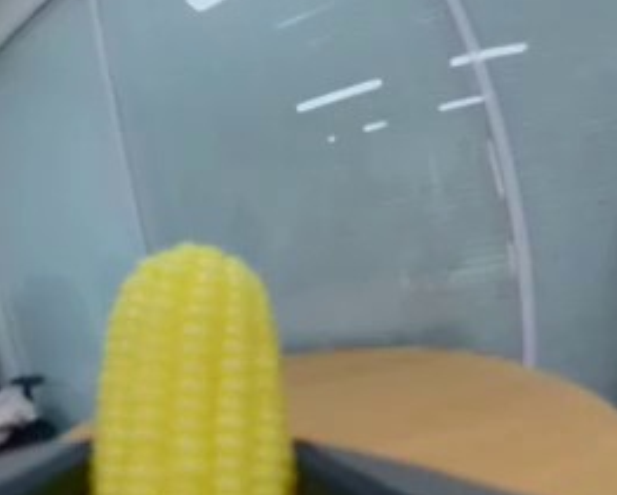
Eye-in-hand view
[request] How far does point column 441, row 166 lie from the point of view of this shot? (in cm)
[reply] Approximately 91.1 centimeters.
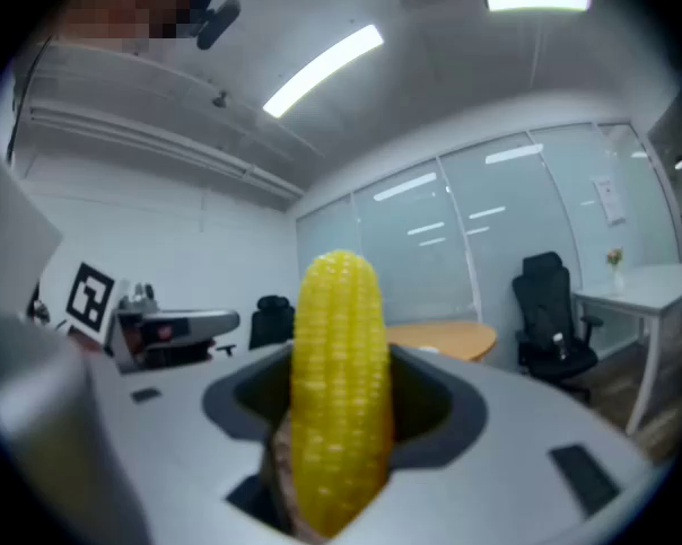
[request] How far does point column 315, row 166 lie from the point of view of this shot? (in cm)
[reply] Approximately 253.6 centimeters.
